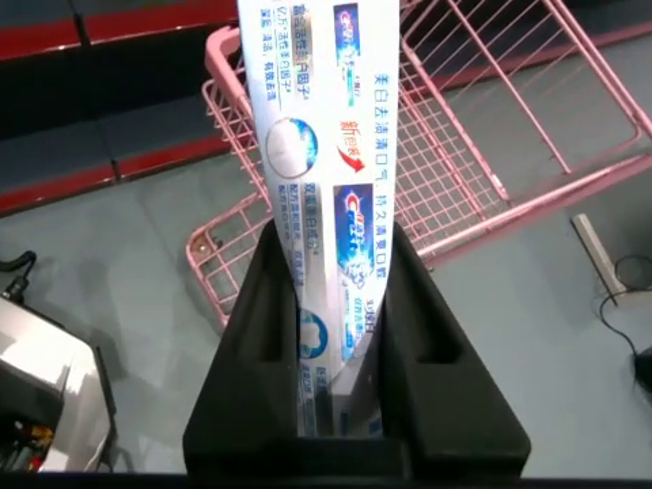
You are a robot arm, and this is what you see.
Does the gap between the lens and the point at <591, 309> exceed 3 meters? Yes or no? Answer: No.
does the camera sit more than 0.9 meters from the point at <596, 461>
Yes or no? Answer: Yes.
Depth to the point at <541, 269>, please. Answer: 1.5 meters.
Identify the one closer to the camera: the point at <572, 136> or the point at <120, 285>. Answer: The point at <120, 285>.
